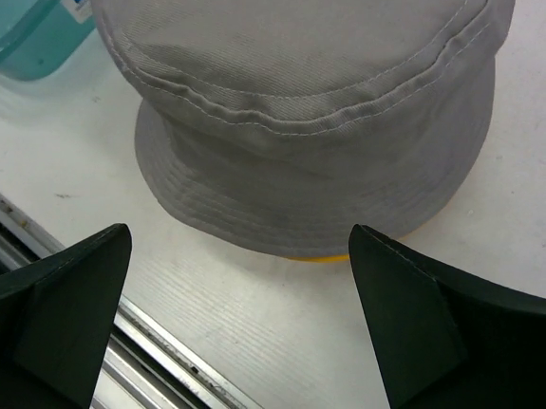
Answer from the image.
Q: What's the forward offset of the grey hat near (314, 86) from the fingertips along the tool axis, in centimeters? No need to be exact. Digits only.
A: 1
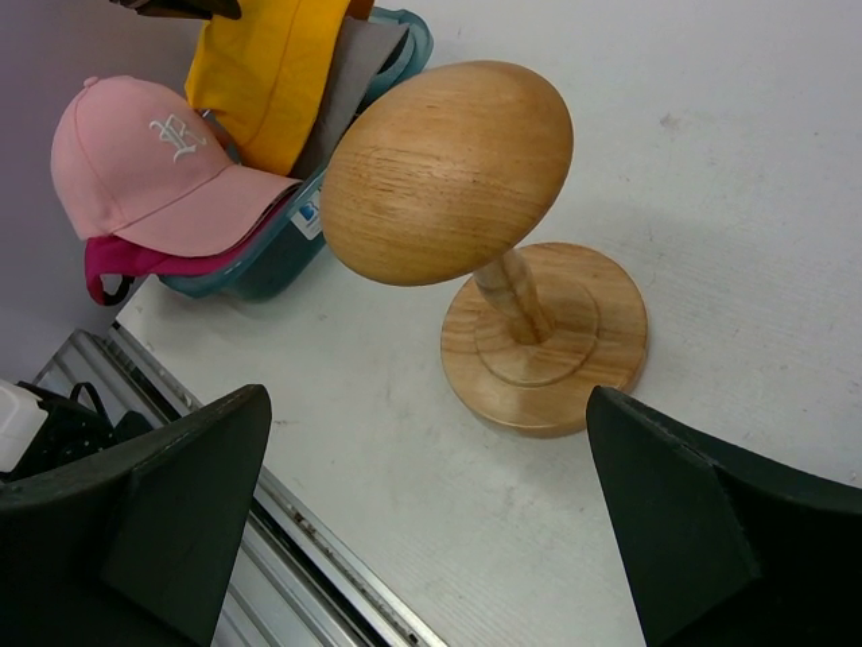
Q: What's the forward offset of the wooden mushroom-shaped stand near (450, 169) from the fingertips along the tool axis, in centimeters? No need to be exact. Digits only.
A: 10
